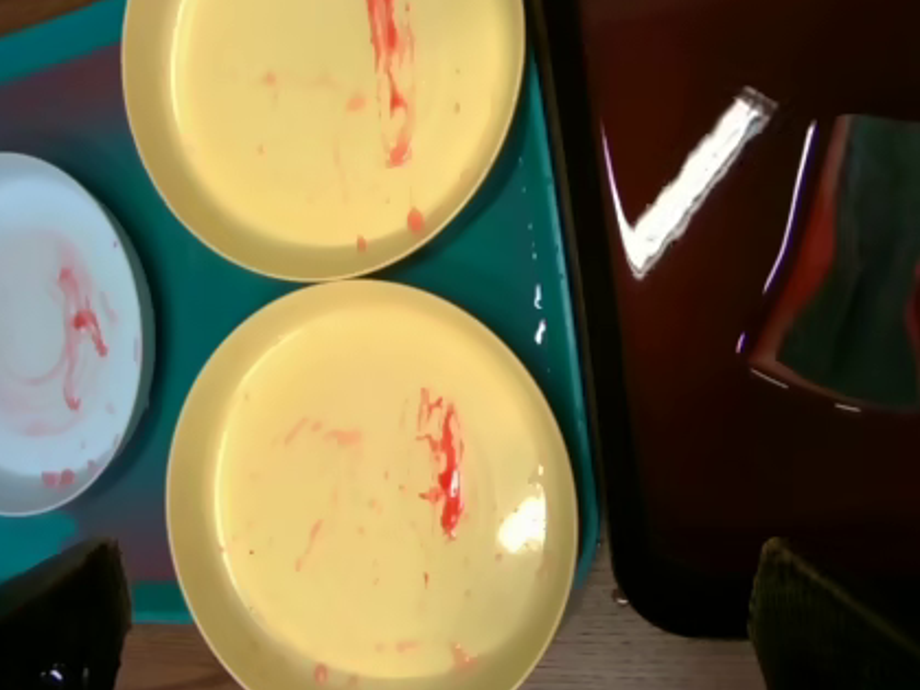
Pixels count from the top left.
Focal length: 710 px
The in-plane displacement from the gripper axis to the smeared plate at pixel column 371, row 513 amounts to 2.9 centimeters to the left and 13.1 centimeters down.
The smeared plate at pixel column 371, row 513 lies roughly 21.5 centimeters from the fingertips.
